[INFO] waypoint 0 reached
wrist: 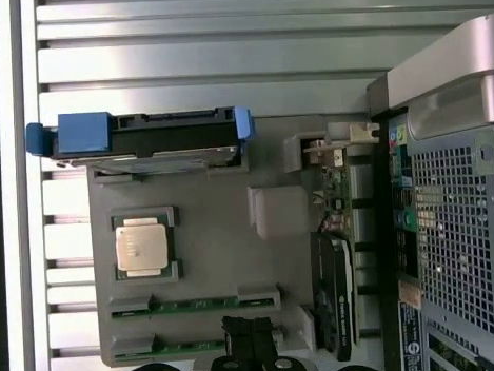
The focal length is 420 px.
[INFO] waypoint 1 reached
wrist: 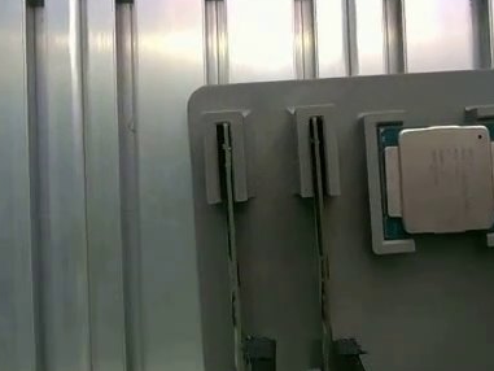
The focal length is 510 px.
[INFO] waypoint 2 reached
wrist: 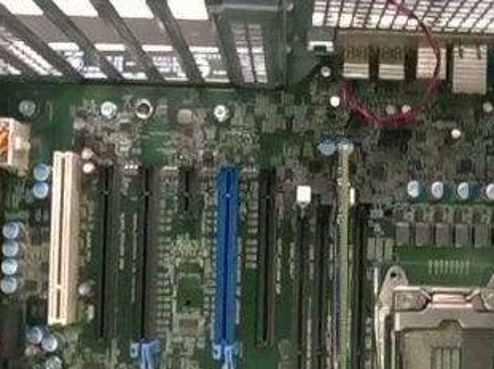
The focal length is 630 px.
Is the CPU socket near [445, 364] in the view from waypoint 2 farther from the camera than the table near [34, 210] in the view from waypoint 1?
yes
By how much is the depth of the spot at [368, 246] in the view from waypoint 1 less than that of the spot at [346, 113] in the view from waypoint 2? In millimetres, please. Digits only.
118
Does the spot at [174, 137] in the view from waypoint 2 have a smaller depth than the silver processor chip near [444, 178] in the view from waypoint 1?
no
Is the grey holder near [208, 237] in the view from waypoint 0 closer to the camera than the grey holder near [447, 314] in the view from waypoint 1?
no
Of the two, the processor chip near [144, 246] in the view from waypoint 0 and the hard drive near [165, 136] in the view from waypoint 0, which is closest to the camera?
hard drive
